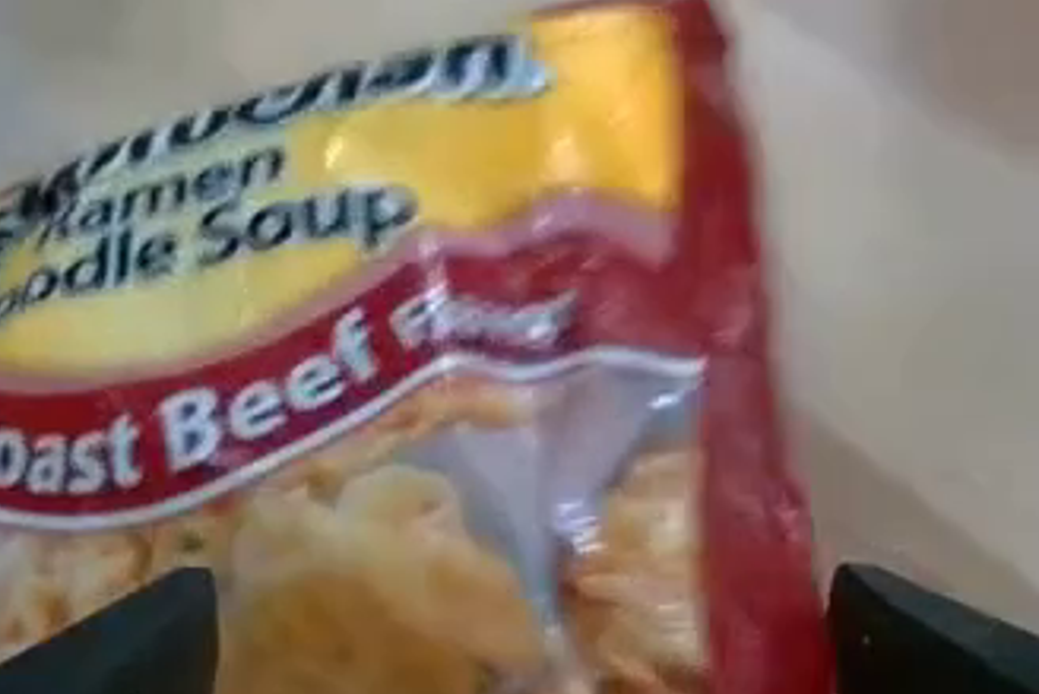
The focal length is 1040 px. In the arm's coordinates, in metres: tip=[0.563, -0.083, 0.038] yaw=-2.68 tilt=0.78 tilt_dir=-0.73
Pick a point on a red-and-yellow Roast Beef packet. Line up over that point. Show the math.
Red-and-yellow Roast Beef packet: pixel (362, 486)
Where the gripper would land: (547, 628)
Error right in the image ≈ -0.016 m
Error up in the image ≈ 0.013 m
Image right, in the arm's axes = (cos(yaw), sin(yaw)) = (cos(-2.68), sin(-2.68)) = (-0.895, -0.445)
Image up, in the arm's axes = (-sin(yaw), cos(yaw)) = (0.445, -0.895)
Move = error right × image right + error up × image up = -0.016 × (-0.895, -0.445) + 0.013 × (0.445, -0.895) = (0.020, -0.005) m
New position = tip + move = (0.563, -0.083) + (0.020, -0.005) = (0.583, -0.088) m
Distance to move = √(0.020² + (-0.005)²) = 0.021 m
Lined up to begin with (within 0.02 m)? 0.021 ≥ 0.02, so no
